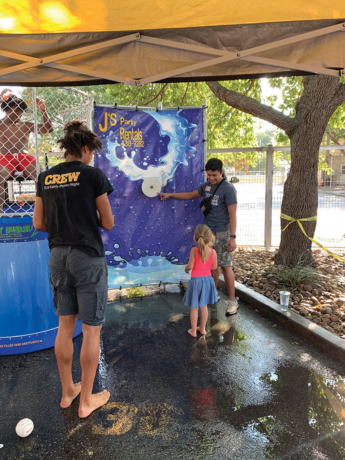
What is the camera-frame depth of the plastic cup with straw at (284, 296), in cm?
426.6
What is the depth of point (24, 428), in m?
2.432
